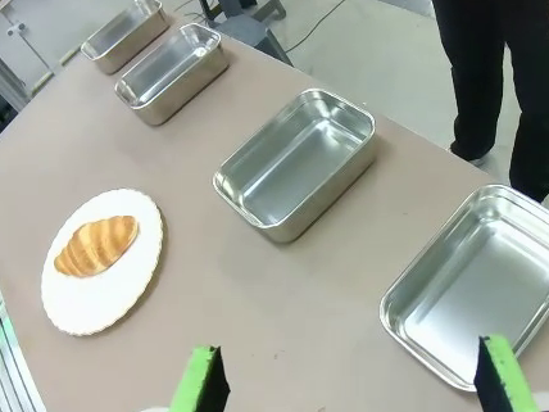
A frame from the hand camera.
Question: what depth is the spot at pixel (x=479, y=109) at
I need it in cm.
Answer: Approx. 126.6 cm.

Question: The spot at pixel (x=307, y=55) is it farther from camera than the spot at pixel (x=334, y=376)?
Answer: Yes.

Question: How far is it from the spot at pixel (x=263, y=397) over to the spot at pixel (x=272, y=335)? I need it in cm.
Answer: Approx. 6.7 cm.

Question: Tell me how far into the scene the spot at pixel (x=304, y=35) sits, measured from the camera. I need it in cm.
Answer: Approx. 225.1 cm.

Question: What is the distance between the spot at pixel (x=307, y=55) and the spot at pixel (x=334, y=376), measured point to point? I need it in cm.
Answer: Approx. 194.4 cm.

